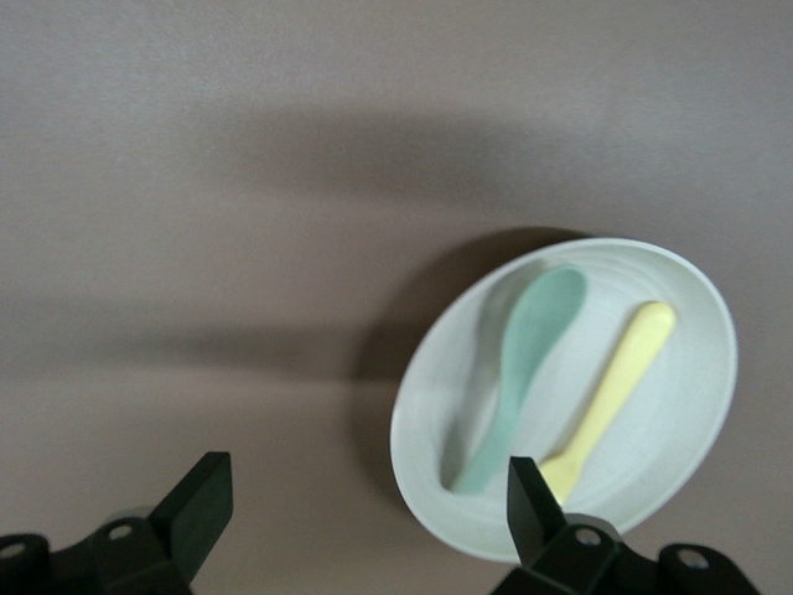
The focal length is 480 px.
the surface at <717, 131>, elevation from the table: 0 in
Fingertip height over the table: 4 in
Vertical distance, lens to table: 9 in
